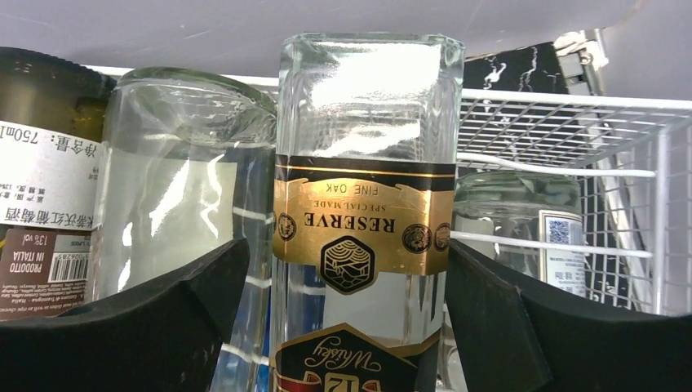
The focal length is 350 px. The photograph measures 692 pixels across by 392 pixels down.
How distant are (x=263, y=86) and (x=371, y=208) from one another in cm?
9.5

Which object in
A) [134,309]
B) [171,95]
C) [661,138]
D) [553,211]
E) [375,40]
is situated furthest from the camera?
[553,211]

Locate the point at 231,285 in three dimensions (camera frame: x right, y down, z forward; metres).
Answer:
(-0.042, 0.031, 0.129)

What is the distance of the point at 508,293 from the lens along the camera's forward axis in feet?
0.28

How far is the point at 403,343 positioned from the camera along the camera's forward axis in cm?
12.2

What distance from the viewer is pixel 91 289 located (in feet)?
0.49

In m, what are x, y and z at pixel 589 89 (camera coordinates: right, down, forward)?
(0.215, -0.098, 0.310)

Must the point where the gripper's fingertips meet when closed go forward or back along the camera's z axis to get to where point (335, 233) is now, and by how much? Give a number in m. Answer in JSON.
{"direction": "back", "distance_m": 0.032}

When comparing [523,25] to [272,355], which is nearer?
[272,355]

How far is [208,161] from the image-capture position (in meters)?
0.16

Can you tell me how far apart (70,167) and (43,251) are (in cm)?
4.1

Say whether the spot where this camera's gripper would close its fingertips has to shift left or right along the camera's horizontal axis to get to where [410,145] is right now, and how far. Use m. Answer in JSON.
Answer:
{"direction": "right", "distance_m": 0.023}

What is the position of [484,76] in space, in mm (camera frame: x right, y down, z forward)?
(123, -110, 315)

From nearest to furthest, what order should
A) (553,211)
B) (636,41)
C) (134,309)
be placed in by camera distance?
1. (134,309)
2. (553,211)
3. (636,41)

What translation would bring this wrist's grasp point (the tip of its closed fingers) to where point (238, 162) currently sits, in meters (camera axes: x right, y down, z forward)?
(-0.048, -0.036, 0.014)

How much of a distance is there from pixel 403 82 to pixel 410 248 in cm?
5.4

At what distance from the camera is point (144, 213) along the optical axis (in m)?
0.15

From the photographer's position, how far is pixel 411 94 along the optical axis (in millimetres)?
114

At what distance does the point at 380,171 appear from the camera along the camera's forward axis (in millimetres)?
115

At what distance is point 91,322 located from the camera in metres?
0.06

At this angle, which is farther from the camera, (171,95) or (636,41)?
(636,41)

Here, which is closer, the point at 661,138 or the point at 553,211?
the point at 661,138

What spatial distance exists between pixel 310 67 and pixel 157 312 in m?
0.09

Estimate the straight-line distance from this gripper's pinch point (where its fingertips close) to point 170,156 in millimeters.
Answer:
85

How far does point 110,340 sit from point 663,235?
0.22 meters

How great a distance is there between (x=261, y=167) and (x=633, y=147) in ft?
0.67

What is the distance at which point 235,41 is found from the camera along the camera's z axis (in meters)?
0.25
